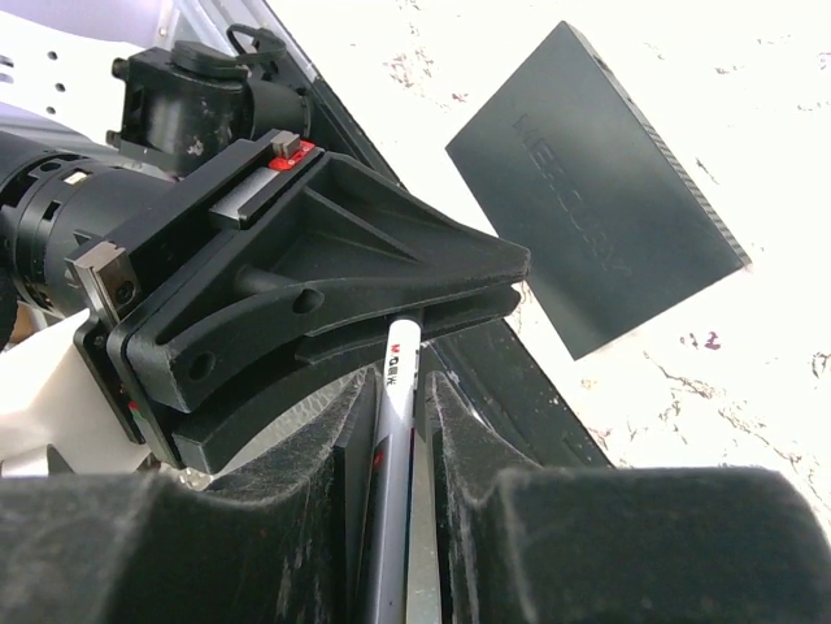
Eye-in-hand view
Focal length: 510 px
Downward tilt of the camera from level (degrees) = 48
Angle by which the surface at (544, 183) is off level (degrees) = 0
